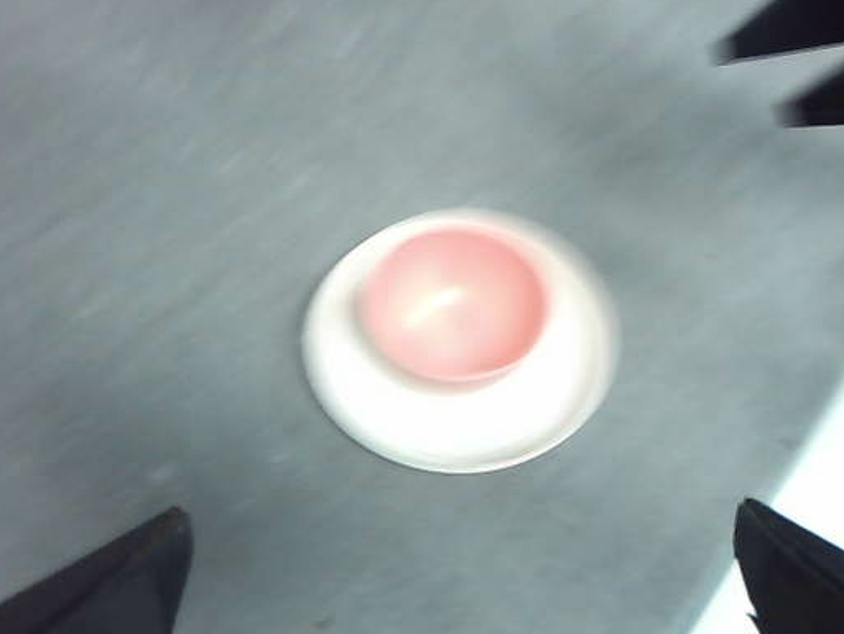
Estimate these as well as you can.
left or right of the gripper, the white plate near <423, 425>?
left
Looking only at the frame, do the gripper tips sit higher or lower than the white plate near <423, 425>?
lower
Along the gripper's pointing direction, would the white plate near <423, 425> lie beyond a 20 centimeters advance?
yes
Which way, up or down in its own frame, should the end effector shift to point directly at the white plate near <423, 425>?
down
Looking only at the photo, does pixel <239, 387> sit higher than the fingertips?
yes
